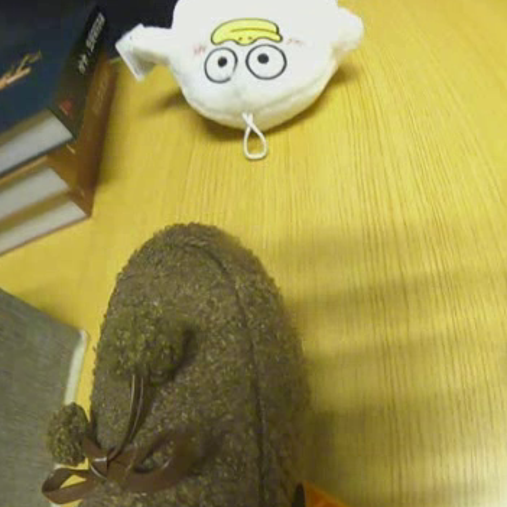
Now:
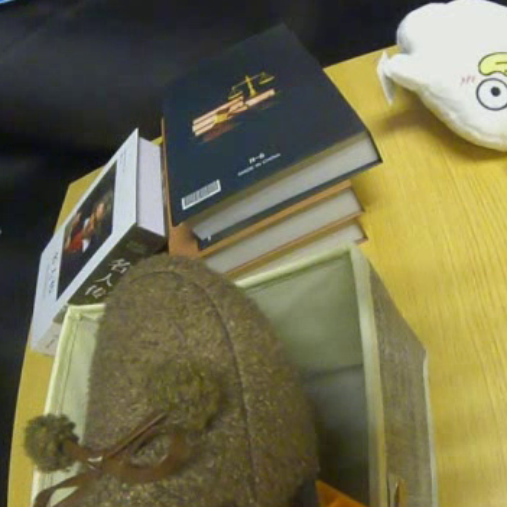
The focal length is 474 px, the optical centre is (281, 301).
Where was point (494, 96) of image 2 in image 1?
[220, 66]
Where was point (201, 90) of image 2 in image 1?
out of view
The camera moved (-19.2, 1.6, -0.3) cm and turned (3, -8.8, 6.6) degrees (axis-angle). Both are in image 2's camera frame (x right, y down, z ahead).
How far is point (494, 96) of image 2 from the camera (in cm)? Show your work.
Match in image 1: (220, 66)
Lens distortion: too large to triangulate
Estimated depth ≈ 32.7 cm
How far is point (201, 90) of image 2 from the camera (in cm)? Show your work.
Match in image 1: out of view, so can't triangulate
Estimated depth ≈ 45.3 cm
